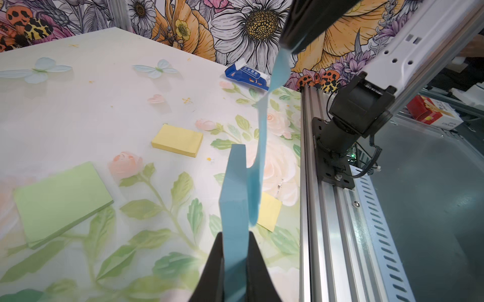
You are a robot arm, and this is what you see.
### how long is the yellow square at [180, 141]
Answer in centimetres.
approx. 7.9cm

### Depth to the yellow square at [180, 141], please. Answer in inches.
approx. 12.1in

